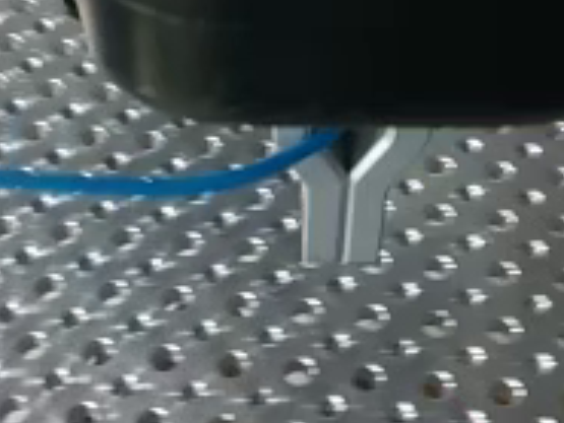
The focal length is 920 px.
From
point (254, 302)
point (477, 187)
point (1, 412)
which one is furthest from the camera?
point (477, 187)

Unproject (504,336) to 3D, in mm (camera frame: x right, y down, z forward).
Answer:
(68, 38, 284)

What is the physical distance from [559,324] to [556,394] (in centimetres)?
2.3

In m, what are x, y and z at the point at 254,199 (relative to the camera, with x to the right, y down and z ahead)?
(-0.009, -0.004, 0.307)

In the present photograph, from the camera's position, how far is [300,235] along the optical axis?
11.71 inches

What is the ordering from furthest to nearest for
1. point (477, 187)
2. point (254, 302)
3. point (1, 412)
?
point (477, 187) > point (254, 302) > point (1, 412)

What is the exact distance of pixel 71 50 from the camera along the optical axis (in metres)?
0.345

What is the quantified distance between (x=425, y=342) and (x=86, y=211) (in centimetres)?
11.6

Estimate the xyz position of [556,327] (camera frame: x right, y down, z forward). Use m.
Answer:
(0.083, 0.035, 0.282)

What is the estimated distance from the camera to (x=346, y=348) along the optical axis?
27.9 cm

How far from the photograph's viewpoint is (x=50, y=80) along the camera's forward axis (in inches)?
13.10

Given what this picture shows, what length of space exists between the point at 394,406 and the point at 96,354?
8.9cm

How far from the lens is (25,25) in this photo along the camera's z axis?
1.140 ft

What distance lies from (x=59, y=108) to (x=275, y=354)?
0.398 feet

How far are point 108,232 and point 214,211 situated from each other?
1.37 inches

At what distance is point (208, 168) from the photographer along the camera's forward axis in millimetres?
311

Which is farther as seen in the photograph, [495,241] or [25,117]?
[25,117]

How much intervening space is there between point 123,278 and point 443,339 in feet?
0.326

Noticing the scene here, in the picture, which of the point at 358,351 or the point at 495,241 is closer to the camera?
the point at 358,351

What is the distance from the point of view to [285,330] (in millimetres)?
280

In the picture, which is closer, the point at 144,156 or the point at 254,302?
the point at 254,302

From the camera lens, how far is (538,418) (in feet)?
0.877

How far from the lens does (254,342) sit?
0.277m
